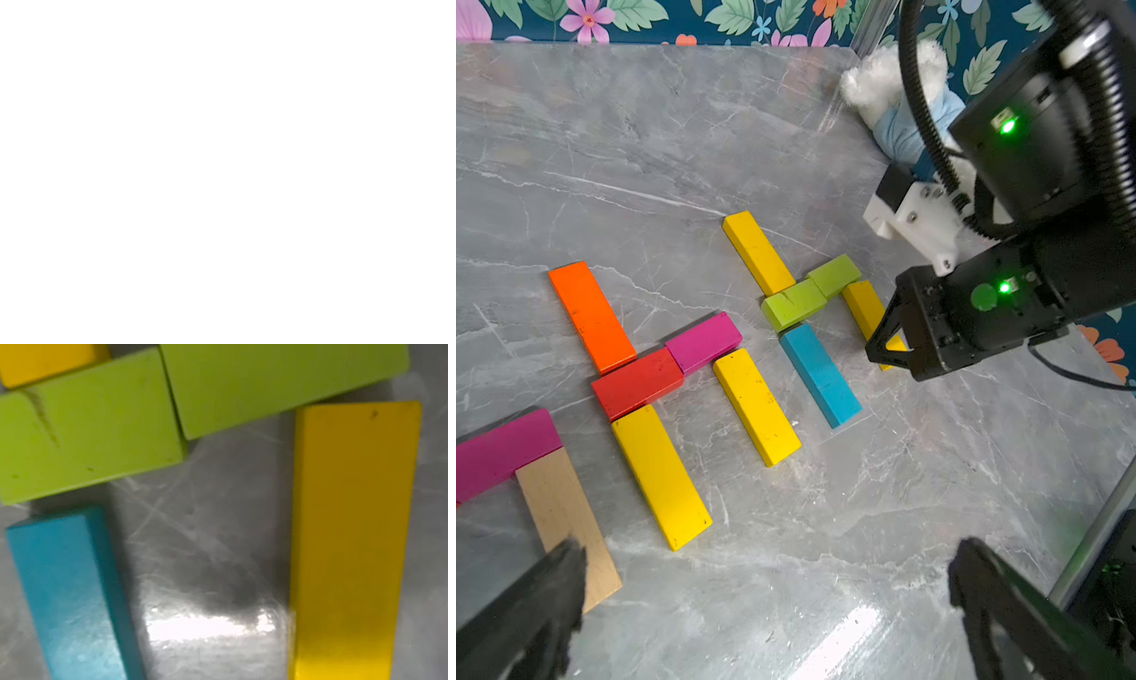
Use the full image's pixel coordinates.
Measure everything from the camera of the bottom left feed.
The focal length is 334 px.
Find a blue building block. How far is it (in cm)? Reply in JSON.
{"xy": [78, 631], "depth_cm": 11.4}
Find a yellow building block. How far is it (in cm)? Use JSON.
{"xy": [352, 554], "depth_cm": 9.5}
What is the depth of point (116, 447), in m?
0.10
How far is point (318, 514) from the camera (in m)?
0.09
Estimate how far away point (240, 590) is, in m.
0.12
